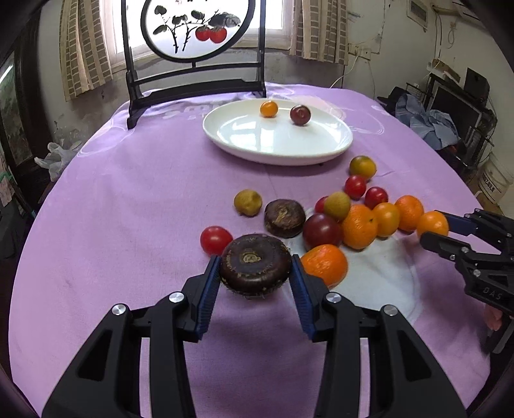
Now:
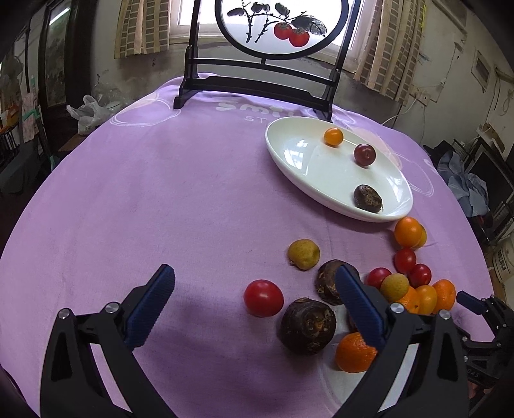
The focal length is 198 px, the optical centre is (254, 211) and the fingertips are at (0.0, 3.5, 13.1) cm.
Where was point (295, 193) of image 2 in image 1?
[237, 162]
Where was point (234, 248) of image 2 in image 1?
[191, 214]
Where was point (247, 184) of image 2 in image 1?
[196, 165]
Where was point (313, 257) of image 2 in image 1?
[254, 201]
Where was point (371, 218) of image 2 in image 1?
[309, 160]
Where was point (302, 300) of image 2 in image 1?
[248, 235]
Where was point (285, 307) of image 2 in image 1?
[231, 242]
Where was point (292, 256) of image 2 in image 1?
[237, 205]
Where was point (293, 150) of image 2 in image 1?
[232, 130]
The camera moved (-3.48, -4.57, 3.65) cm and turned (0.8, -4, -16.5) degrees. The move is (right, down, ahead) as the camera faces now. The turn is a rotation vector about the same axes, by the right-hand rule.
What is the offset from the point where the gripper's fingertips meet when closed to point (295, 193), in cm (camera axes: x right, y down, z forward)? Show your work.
In image 1: (237, 162)
Lens distortion: small
With the camera's turn undone = (237, 162) rotated by (-0.8, 4, 16.5) degrees = (265, 164)
Parallax in x = 265 - 295 = -30 px
Pixels from centre = 265 - 254 = 11 px
Depth = (focal length · move right - pixels from centre · move ahead) / parallax = (198 · (-3.48) - 11 · 3.65) / (-30) = (-689.04 - 40.15) / (-30) = -729.19 / (-30) = 24.3 cm
Right of the camera ≈ 5.2 cm
Down from the camera ≈ -2.3 cm
Offset = (right, down, depth) - fingertips = (5.2, -2.3, 24.3) - (0.0, 3.5, 13.1) = (5.2, -5.8, 11.2) cm
Between the fingers? no
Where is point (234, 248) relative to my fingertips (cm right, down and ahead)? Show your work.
In image 1: (191, 214)
Lens distortion: small
With the camera's turn undone = (191, 214) rotated by (-0.8, 4, 16.5) degrees = (207, 201)
Parallax in y = 201 - 248 = -47 px
Pixels from centre = 201 - 211 = -10 px
Depth = (focal length · move down - pixels from centre · move ahead) / parallax = (198 · (-4.57) - (-10) · 3.65) / (-47) = (-904.86 - (-36.5)) / (-47) = -868.36 / (-47) = 18.5 cm
Right of the camera = (x - centre x) · depth / focal length = (234 - 254) · 18.5 / 198 = -1.9 cm
Down from the camera = (y - centre y) · depth / focal length = (248 - 211) · 18.5 / 198 = 3.5 cm
Offset = (right, down, depth) - fingertips = (-1.9, 3.5, 18.5) - (0.0, 3.5, 13.1) = (-1.9, 0.0, 5.4) cm
Between the fingers? no
